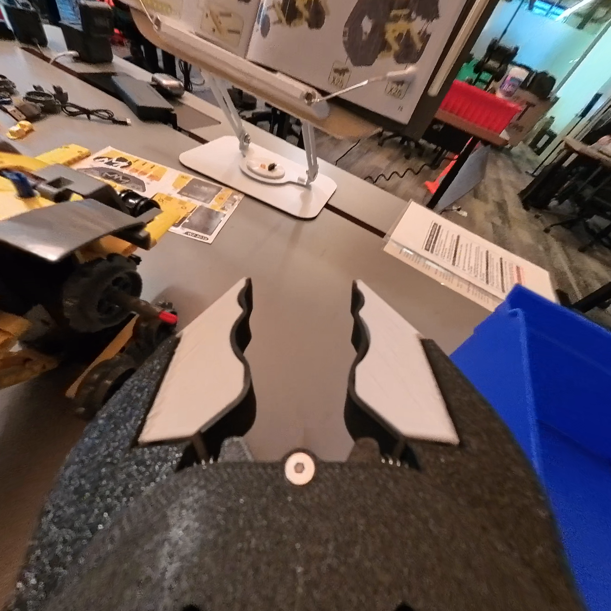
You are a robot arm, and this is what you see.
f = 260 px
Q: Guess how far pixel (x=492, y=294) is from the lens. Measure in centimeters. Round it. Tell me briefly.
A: The camera is separated from pixel (x=492, y=294) by 38 cm.
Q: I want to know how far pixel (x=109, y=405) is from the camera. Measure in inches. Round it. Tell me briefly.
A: Relative to the camera, pixel (x=109, y=405) sits at a depth of 3 in.
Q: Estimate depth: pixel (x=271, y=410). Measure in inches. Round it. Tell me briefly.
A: The distance between the lens and pixel (x=271, y=410) is 8 in.
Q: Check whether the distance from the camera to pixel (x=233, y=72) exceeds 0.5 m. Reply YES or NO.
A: NO.
